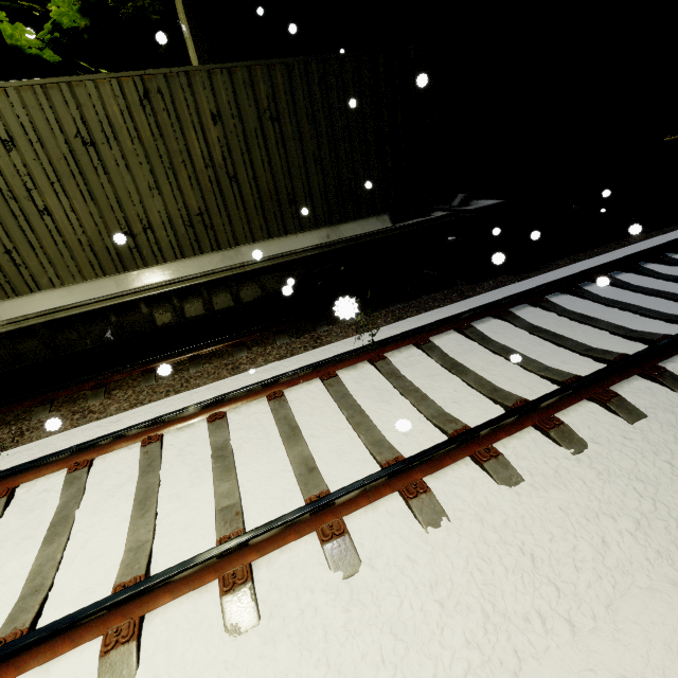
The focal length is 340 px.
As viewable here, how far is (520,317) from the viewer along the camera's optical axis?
17.4 ft

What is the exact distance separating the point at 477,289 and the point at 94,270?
22.2 ft

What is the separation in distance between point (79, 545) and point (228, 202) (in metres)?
4.63

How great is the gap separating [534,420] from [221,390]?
13.4 ft

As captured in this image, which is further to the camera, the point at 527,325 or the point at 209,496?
the point at 527,325

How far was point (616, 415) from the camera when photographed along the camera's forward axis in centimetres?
332

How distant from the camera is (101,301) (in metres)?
4.97

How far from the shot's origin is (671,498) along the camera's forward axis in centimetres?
262

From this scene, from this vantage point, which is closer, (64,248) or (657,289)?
(64,248)

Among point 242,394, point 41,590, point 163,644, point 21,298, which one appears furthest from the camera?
point 21,298

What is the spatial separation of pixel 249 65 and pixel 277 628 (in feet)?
20.7

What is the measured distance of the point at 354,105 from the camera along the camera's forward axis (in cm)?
388

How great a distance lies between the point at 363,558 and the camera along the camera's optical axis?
2512mm

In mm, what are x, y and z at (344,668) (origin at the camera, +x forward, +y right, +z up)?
(2023, 35, -1970)

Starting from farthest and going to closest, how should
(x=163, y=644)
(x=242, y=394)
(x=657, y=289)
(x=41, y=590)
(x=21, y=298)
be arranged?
(x=657, y=289) → (x=21, y=298) → (x=242, y=394) → (x=41, y=590) → (x=163, y=644)

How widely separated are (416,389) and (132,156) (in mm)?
4960

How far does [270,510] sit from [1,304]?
15.7 ft

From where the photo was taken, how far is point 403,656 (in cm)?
204

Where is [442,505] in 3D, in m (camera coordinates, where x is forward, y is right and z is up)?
(2.78, 0.85, -1.37)

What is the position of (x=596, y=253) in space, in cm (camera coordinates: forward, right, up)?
(785, 597, 198)

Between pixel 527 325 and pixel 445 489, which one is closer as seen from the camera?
pixel 445 489

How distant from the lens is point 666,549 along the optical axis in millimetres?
2363

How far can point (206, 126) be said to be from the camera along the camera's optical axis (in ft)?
15.9
